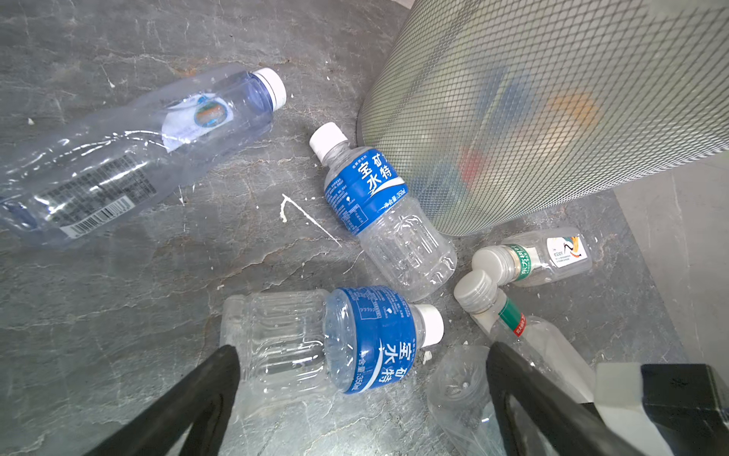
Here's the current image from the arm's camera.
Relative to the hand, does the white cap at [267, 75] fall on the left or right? Left.
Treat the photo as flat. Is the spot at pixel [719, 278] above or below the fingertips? Above.
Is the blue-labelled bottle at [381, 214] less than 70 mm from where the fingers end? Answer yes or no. No.
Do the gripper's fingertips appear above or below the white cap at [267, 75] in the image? Below.
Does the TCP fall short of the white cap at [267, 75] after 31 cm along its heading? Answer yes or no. No.
